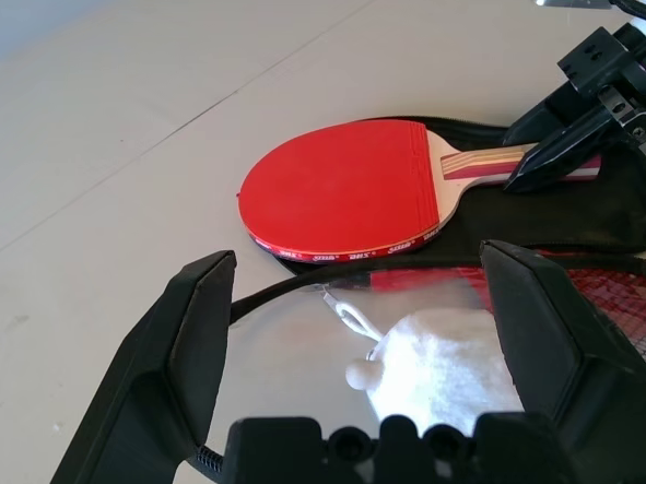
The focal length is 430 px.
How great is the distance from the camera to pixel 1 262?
1.248 feet

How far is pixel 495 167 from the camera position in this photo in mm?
301

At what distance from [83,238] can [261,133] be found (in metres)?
0.188

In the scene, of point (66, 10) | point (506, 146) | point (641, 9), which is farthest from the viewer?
point (66, 10)

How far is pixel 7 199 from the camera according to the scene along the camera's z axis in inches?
17.72

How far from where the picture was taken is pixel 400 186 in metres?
0.309

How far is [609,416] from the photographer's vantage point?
7.1 centimetres

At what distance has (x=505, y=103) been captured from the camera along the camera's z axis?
14.83 inches

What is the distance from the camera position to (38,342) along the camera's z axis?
0.308 m

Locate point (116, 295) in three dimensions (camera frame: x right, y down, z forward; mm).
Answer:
(-154, 40, 323)

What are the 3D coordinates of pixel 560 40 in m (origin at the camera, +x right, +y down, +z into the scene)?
(0.233, -0.198, 0.420)

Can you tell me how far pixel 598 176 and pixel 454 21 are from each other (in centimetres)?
29.0

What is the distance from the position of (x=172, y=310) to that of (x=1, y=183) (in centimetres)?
50.8

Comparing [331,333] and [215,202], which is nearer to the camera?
[331,333]

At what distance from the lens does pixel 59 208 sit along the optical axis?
1.371 ft

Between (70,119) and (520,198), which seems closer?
(520,198)

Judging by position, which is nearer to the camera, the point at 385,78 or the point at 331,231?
the point at 331,231

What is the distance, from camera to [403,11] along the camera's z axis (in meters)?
0.534

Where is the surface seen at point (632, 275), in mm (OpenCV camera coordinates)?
(172, 19, 236)

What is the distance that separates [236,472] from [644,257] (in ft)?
0.914

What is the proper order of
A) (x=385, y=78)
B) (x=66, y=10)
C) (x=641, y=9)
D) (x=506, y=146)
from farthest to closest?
(x=66, y=10), (x=385, y=78), (x=506, y=146), (x=641, y=9)

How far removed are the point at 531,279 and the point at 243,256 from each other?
250mm

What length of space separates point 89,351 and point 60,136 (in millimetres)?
340
